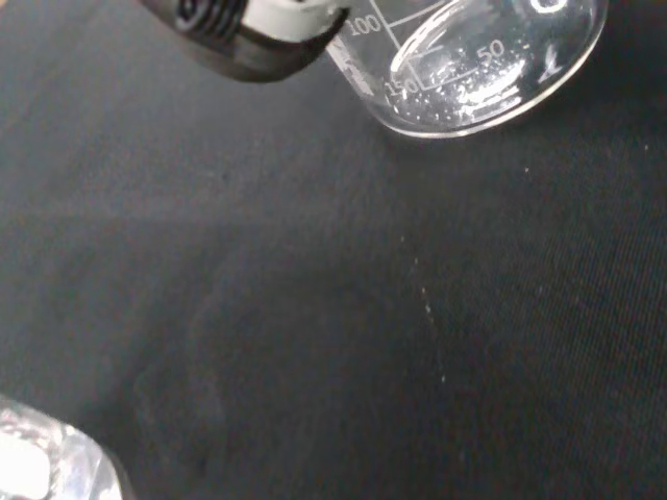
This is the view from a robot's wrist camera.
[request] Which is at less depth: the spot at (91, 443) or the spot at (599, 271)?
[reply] the spot at (599, 271)
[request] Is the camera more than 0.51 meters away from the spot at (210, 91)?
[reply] no
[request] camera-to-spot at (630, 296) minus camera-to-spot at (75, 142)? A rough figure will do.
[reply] -0.17 meters
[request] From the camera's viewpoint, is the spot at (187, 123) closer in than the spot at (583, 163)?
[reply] no
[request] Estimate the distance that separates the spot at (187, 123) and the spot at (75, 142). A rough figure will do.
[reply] 0.07 meters
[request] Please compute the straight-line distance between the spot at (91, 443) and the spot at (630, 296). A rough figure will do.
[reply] 0.12 meters
